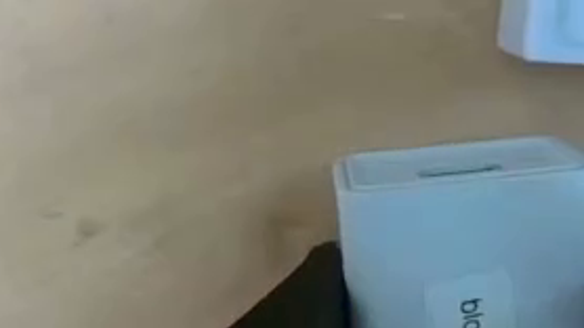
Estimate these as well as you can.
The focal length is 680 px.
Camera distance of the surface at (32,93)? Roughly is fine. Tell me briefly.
11 centimeters from the camera.
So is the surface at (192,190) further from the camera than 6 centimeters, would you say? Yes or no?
yes
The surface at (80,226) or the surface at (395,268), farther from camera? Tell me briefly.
Farther: the surface at (80,226)
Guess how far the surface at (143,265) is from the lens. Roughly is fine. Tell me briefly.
Maybe 11 centimeters.
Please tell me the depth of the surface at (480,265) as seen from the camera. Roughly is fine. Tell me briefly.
I'd estimate 9 centimeters.
